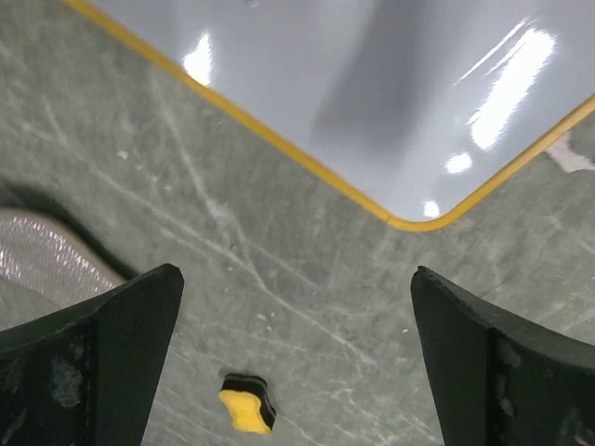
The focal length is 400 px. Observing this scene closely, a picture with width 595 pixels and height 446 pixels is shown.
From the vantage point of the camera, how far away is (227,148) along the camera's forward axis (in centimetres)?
21.3

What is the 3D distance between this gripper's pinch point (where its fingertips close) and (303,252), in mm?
98

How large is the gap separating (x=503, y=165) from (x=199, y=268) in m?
0.195

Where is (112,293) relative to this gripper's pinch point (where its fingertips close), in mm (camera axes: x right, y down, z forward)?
(-50, 1, -38)

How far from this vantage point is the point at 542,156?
18.0 centimetres

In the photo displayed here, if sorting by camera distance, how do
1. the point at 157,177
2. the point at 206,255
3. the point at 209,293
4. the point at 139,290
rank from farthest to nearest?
1. the point at 209,293
2. the point at 206,255
3. the point at 157,177
4. the point at 139,290

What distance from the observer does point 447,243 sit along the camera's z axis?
221mm

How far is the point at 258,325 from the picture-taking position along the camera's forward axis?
0.301m

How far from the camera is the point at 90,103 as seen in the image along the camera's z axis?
213mm

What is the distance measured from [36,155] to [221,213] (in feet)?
0.381

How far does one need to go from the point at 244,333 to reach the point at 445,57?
0.775ft

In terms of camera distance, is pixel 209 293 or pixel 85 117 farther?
pixel 209 293

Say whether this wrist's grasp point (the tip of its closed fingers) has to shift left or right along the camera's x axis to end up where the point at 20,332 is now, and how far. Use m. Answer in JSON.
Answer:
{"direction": "left", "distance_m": 0.058}

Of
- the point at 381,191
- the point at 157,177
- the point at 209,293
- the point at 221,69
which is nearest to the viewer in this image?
the point at 221,69

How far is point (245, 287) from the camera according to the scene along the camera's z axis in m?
0.278

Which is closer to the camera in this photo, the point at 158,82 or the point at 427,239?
the point at 158,82

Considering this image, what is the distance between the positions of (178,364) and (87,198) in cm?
17.9

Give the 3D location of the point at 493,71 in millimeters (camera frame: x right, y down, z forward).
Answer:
(81, -63, 162)

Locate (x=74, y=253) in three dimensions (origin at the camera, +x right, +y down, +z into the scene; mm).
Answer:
(-147, 20, 269)

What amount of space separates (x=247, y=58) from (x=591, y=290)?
22.4cm

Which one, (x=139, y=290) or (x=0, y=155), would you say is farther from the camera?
(x=0, y=155)

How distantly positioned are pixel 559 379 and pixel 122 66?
211 millimetres

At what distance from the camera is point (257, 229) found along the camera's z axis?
24.3cm

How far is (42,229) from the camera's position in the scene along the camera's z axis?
0.847ft

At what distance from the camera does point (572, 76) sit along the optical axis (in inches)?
6.18

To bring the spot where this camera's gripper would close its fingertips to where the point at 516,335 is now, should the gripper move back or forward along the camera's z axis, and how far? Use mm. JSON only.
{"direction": "back", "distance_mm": 67}

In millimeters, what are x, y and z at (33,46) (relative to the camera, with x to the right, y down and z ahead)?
(-130, -87, 200)
